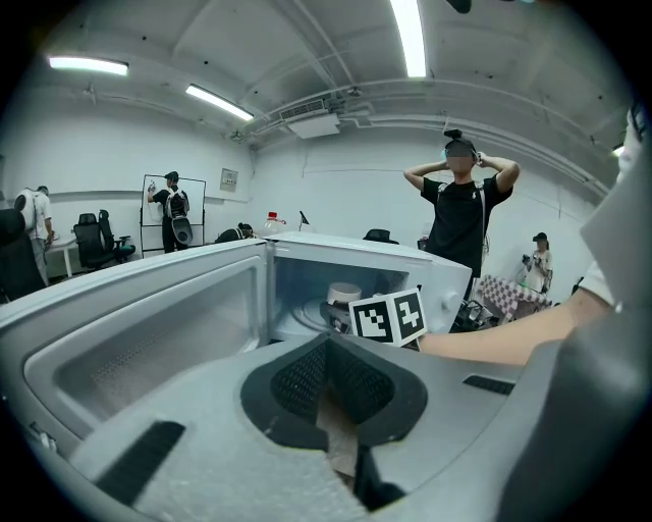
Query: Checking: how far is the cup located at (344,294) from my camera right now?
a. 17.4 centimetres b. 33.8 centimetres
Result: b
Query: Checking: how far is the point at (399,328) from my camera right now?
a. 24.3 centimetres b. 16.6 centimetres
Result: b
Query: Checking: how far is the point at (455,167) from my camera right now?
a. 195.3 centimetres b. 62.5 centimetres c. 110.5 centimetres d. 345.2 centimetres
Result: b
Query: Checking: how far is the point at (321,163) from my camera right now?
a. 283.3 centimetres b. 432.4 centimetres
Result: a
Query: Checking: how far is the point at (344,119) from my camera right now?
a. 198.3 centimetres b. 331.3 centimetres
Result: a
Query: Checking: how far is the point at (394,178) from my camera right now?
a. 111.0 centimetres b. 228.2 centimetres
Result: b
